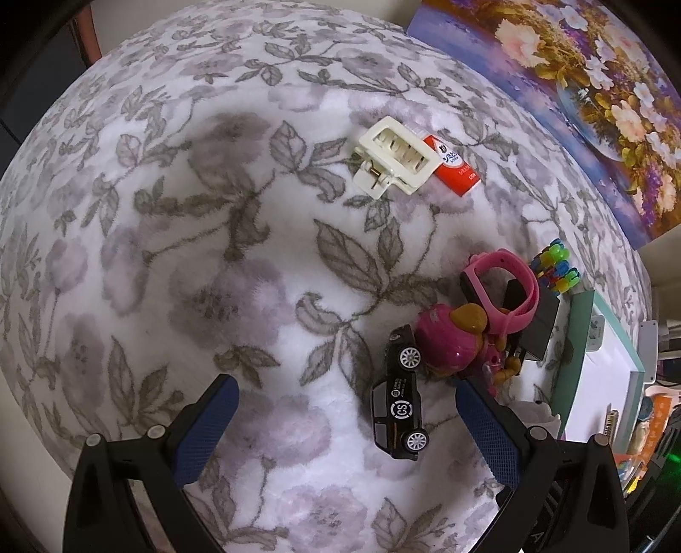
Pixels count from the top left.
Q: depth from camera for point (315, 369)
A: 14 centimetres
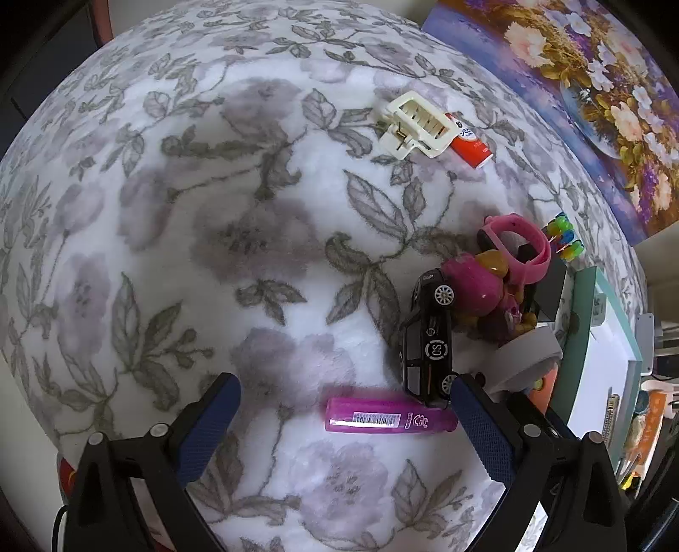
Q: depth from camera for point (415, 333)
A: 12 centimetres
